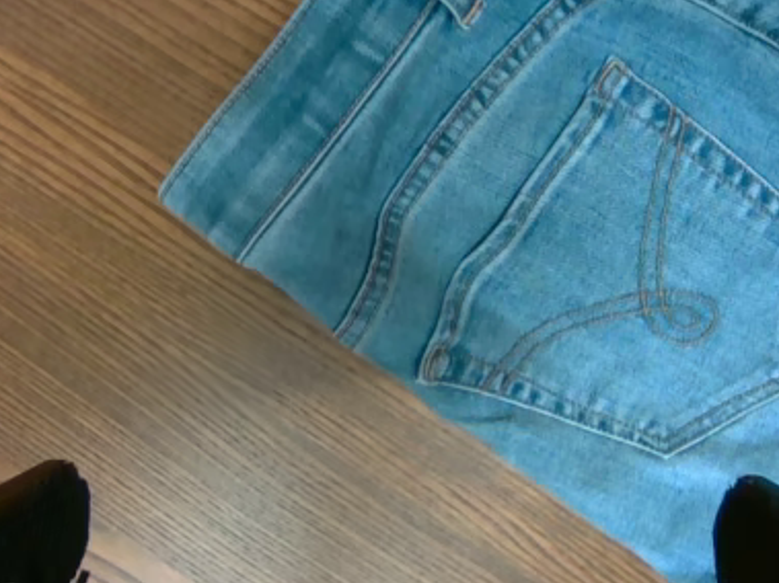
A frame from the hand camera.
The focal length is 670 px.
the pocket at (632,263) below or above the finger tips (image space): above
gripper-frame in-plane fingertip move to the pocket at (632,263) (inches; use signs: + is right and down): +4, +2
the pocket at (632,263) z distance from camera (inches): 11
